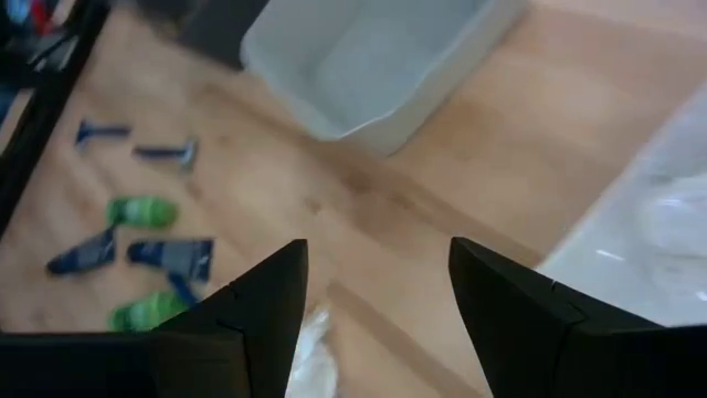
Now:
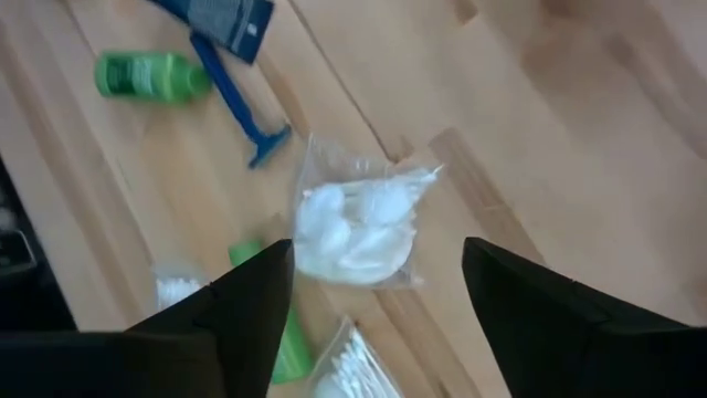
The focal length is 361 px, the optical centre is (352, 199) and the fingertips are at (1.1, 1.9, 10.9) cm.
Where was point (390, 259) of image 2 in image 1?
[320, 388]
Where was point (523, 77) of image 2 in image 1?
[360, 234]
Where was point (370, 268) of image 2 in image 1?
out of view
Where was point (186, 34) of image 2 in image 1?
[164, 277]
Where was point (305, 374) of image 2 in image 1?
out of view
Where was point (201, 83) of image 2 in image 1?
[178, 305]
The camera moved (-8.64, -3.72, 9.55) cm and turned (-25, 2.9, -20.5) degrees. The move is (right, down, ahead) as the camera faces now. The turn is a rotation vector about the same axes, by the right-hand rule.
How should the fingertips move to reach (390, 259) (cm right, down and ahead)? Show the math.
Match in image 1: (320, 388)
Lens distortion: small
Without the rotation = (320, 388) rotated by (25, -2.9, 20.5) degrees = (274, 196)
Shift in x = 274 - 390 = -116 px
Pixels from centre = 274 - 352 = -78 px
Depth = (focal length * move right - pixels from centre * move ahead) / shift = (361 * (-8.64) - (-78) * 9.55) / (-116) = (-3119.04 - (-744.9)) / (-116) = -2374.14 / (-116) = 20.5 cm
Right of the camera = (x - centre x) * depth / focal length = (390 - 352) * 20.5 / 361 = 2.2 cm
Down from the camera = (y - centre y) * depth / focal length = (259 - 199) * 20.5 / 361 = 3.4 cm
From the fingertips = (right, down, depth) - fingertips = (2.2, 3.4, 20.5) - (1.1, 1.9, 10.9) = (1.1, 1.5, 9.6) cm
Between the fingers? no
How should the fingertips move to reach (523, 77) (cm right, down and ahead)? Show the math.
Match in image 1: (360, 234)
Lens distortion: small
Without the rotation = (360, 234) rotated by (25, -2.9, 20.5) degrees = (358, 72)
Shift in x = 358 - 523 = -165 px
Pixels from centre = 358 - 352 = 6 px
Depth = (focal length * move right - pixels from centre * move ahead) / shift = (361 * (-8.64) - 6 * 9.55) / (-165) = (-3119.04 - 57.3) / (-165) = -3176.34 / (-165) = 19.3 cm
Right of the camera = (x - centre x) * depth / focal length = (523 - 352) * 19.3 / 361 = 9.1 cm
Down from the camera = (y - centre y) * depth / focal length = (77 - 199) * 19.3 / 361 = -6.5 cm
From the fingertips = (right, down, depth) - fingertips = (9.1, -6.5, 19.3) - (1.1, 1.9, 10.9) = (8.0, -8.4, 8.4) cm
Between the fingers? no
